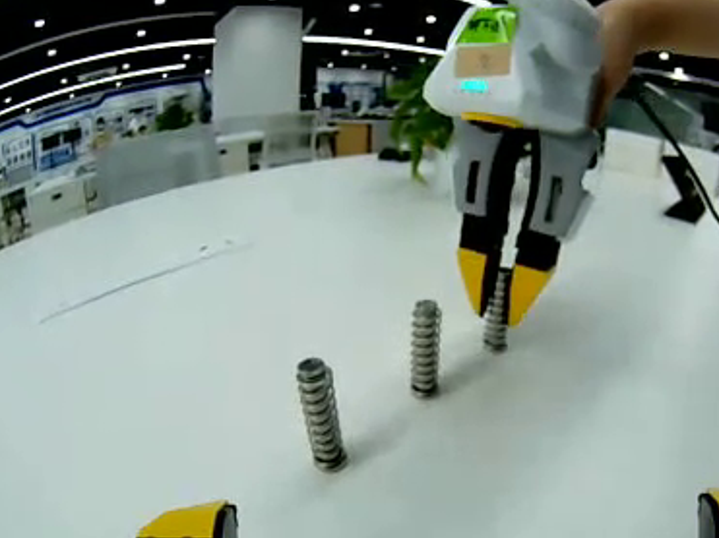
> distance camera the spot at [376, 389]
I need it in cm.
24 cm
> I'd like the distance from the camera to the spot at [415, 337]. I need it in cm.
22 cm
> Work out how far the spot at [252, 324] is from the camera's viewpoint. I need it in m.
0.33 m
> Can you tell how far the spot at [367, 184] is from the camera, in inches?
33 in
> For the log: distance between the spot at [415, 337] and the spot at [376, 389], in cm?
5 cm
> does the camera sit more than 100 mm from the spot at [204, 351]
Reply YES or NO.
YES
